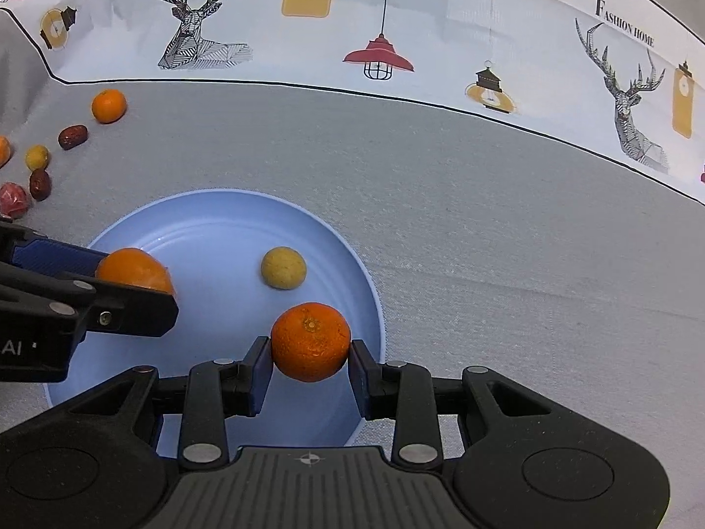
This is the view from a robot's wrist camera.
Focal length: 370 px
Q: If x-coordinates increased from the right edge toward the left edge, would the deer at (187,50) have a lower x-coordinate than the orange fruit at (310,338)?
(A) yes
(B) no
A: (B) no
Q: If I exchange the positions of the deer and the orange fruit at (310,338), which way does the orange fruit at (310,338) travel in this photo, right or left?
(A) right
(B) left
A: (B) left
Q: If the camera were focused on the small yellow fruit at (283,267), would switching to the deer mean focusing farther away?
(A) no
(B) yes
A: (B) yes
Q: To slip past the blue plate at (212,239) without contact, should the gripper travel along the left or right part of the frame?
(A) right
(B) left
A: (A) right
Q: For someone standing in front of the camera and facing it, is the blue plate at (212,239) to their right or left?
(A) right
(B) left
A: (A) right
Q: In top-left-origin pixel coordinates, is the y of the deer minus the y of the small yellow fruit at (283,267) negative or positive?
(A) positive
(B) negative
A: (B) negative
